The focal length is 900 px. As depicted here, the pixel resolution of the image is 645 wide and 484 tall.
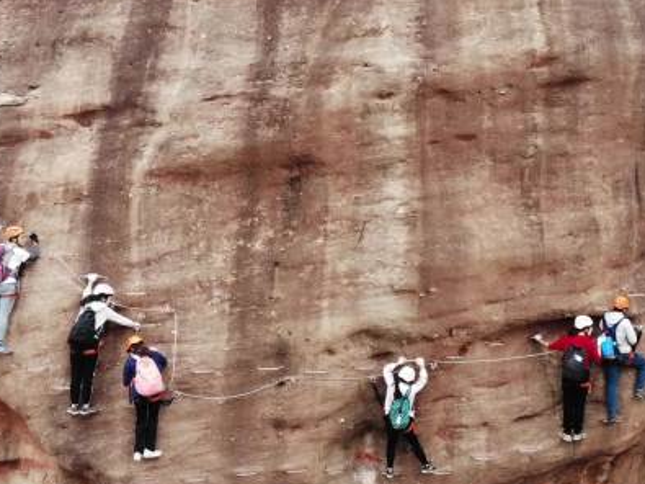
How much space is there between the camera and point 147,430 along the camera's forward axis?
9.16 m

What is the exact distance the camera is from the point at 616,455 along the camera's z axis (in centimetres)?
987

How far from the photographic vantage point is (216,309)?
9.40 meters

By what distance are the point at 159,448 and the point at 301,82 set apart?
410 centimetres

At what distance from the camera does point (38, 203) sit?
9.82 meters

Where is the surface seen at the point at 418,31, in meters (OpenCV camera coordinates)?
(1.04, -2.27, 9.61)

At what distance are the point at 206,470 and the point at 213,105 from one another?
383cm

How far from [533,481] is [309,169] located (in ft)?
13.6

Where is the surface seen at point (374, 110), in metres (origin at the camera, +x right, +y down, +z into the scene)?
(0.55, -1.39, 9.43)

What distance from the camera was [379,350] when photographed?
9326 millimetres

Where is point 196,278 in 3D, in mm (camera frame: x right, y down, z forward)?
(-1317, 384, 9449)

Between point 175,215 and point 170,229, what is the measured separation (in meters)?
0.17

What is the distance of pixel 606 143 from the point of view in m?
9.53

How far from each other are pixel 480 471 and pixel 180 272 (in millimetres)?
3766

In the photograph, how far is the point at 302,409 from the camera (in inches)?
365

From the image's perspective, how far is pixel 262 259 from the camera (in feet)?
31.0

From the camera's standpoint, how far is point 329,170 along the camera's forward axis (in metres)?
9.50

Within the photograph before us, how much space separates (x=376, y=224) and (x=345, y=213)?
35 centimetres
